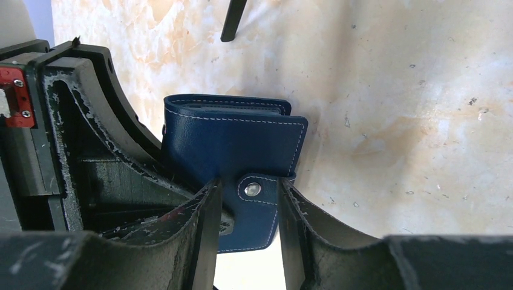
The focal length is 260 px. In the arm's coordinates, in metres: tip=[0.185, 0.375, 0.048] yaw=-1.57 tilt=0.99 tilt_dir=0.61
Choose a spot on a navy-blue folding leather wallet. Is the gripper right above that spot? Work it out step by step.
Navy-blue folding leather wallet: at (234, 136)
Spot straight below the gripper: (249, 182)
Gap right in the picture ≈ 0.002 m
Gap up in the picture ≈ 0.028 m
Picture right, in the arm's axes = (cos(yaw), sin(yaw)) = (cos(-1.57), sin(-1.57)) = (0.001, -1.000)
Picture up, in the arm's axes = (-sin(yaw), cos(yaw)) = (1.000, 0.001)
Move = gap right * picture right + gap up * picture up = 0.002 * (0.001, -1.000) + 0.028 * (1.000, 0.001) = (0.028, -0.002) m
Target = tip + move = (0.185, 0.375) + (0.028, -0.002) = (0.213, 0.373) m
Distance to move = sqrt(0.028^2 + (-0.002)^2) = 0.028 m
Lined up (within 0.02 m)? 0.028 >= 0.02, so no
